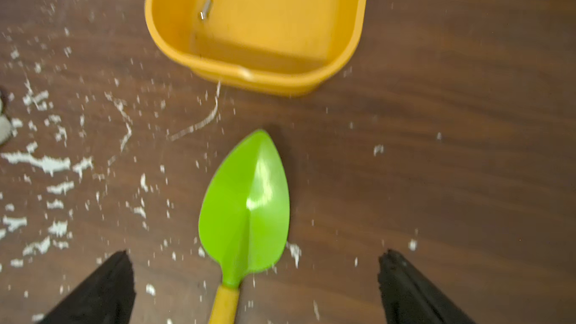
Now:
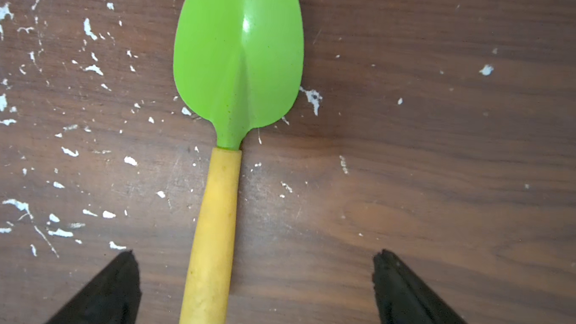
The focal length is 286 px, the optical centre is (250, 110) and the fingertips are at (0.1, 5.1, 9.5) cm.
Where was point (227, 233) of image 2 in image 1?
out of view
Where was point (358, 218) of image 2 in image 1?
out of view
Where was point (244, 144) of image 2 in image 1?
[242, 285]
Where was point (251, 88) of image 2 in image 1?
[251, 238]
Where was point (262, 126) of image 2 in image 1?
[257, 271]
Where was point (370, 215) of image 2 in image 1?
out of view
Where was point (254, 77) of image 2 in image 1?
[254, 230]
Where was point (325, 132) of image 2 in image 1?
[302, 281]
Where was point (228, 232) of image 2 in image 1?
out of view
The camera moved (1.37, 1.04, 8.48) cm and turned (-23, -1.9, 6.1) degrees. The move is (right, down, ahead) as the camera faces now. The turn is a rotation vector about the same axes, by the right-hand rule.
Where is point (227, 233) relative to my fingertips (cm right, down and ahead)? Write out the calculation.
Same point in image 1: out of view, so can't triangulate
Depth by eye ≈ 15.8 cm
Right of the camera ≈ -1.3 cm
Down from the camera ≈ 6.3 cm
Offset = (right, down, depth) − fingertips = (-1.3, 6.3, 15.8) − (0.1, 5.1, 9.5) = (-1.4, 1.2, 6.3) cm
Would closing now pinch that exact spot? no
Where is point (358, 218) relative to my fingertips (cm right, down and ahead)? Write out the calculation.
Same point in image 1: out of view, so can't triangulate
Depth by eye ≈ 17.1 cm
Right of the camera ≈ 6.5 cm
Down from the camera ≈ 6.0 cm
Offset = (right, down, depth) − fingertips = (6.5, 6.0, 17.1) − (0.1, 5.1, 9.5) = (6.4, 0.9, 7.6) cm
Would closing now pinch that exact spot? no
